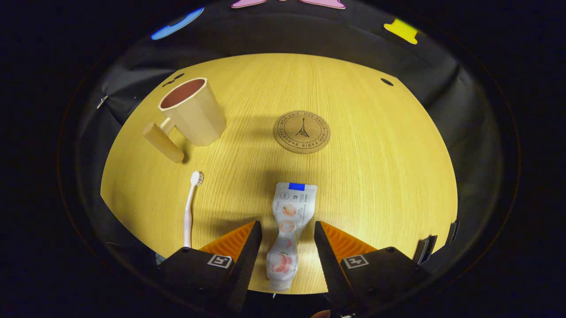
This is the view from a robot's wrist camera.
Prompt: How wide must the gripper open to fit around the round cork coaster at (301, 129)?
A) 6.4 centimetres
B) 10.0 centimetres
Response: B

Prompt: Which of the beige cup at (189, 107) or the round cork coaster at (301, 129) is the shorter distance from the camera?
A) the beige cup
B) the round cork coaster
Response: A

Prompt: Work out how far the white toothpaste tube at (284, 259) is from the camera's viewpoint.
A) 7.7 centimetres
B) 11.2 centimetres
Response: B

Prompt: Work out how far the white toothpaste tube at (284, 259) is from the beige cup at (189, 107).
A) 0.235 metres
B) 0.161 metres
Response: A

